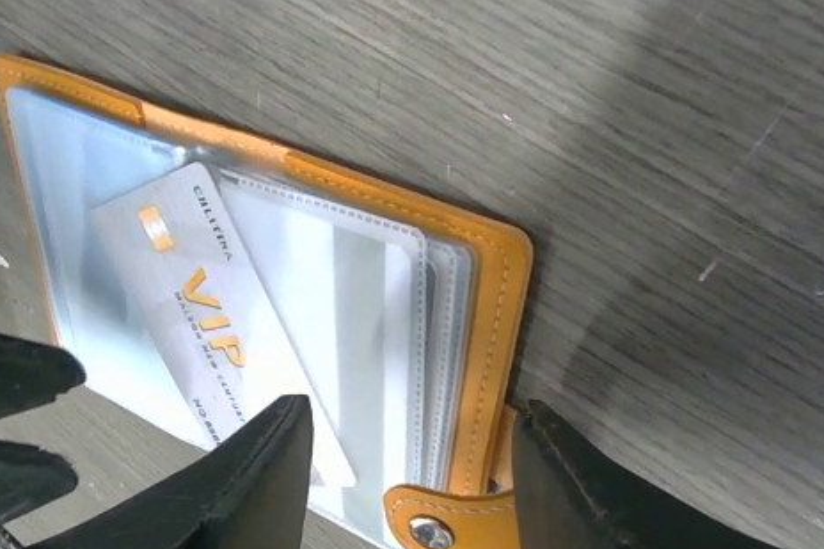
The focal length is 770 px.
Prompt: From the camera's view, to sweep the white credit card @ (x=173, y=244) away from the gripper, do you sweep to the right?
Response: No.

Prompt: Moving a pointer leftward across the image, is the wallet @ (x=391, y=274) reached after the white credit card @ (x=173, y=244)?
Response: No.

